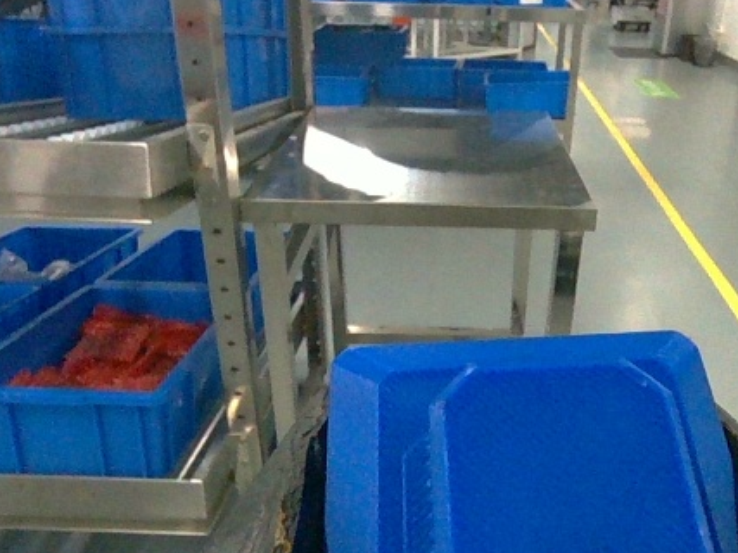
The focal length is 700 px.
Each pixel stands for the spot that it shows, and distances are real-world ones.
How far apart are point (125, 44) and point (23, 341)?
578 mm

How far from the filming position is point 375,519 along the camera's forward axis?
0.068m

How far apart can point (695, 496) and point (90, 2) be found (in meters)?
1.468

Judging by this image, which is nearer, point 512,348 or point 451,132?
point 512,348

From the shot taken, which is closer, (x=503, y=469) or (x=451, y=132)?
(x=503, y=469)

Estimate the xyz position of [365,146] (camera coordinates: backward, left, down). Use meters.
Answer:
(-1.350, 0.005, -0.252)

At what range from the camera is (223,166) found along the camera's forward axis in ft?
3.391

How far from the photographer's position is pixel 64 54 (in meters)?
1.369

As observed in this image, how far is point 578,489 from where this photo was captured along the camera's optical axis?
6.6 cm

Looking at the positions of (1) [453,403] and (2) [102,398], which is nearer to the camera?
(1) [453,403]

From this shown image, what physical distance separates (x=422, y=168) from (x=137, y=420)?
61.7 centimetres

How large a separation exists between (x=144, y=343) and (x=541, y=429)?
148.1cm

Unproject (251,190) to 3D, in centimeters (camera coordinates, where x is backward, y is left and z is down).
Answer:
(-112.2, 18.2, -13.5)

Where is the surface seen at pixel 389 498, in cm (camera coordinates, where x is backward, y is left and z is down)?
(-6.8, -0.2, 2.1)

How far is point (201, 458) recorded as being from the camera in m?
1.204

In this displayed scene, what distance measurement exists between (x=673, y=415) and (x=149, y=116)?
143.0 centimetres

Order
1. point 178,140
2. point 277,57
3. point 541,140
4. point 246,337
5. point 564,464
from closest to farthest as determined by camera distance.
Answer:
1. point 564,464
2. point 178,140
3. point 246,337
4. point 541,140
5. point 277,57

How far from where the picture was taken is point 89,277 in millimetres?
1780

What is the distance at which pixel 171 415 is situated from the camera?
3.810ft

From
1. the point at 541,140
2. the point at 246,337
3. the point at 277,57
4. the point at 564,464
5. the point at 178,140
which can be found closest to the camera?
the point at 564,464

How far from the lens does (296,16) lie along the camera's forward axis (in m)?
1.534

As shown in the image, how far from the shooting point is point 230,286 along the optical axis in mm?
1117

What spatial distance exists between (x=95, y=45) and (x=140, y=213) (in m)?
0.600
